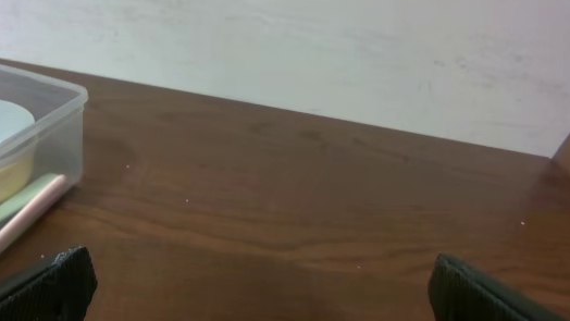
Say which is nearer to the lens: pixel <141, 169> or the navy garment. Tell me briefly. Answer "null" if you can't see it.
null
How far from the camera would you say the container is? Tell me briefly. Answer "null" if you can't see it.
298 mm, roughly.
